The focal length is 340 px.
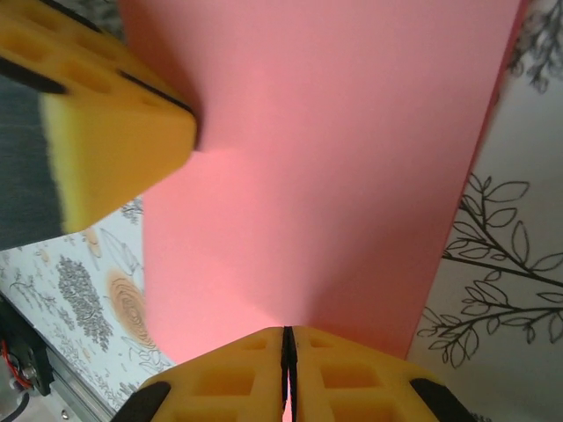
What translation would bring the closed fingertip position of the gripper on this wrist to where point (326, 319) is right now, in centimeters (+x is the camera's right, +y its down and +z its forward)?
(1.1, -0.6, 0.1)

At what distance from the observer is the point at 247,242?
0.10m

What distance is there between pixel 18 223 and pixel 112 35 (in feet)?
0.20

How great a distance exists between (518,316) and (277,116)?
66 mm

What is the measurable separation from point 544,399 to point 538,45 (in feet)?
0.22

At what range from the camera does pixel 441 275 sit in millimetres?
72

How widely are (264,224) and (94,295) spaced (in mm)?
144

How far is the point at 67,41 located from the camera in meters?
0.08

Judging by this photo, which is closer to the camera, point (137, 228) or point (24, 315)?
point (137, 228)

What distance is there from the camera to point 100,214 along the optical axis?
0.08 metres

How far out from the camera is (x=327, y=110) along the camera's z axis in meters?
0.07

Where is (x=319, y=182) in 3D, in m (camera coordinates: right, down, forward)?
(0.009, -0.007, 0.082)

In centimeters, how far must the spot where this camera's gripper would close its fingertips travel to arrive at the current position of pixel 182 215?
5.5

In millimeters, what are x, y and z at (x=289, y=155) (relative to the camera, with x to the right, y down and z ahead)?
(1, -14, 85)

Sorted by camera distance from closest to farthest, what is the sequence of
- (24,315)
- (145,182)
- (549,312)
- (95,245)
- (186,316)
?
(549,312) → (145,182) → (186,316) → (95,245) → (24,315)

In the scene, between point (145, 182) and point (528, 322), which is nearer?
point (528, 322)

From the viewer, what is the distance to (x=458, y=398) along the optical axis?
7.9cm

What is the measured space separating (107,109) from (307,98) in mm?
42

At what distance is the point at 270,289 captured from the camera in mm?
104

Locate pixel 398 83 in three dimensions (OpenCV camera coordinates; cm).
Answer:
(2.2, -2.4, 6.5)

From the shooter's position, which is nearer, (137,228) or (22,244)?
(22,244)

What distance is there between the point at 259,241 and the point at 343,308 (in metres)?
0.03

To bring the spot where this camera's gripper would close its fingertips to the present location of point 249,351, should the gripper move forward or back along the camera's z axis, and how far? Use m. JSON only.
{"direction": "back", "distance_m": 0.019}

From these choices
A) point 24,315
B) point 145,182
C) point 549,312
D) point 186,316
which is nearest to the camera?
point 549,312

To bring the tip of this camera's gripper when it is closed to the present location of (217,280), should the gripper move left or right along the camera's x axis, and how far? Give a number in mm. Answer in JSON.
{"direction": "left", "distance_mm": 24}

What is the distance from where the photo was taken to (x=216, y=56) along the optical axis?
8.8 cm

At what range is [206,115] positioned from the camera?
97 millimetres
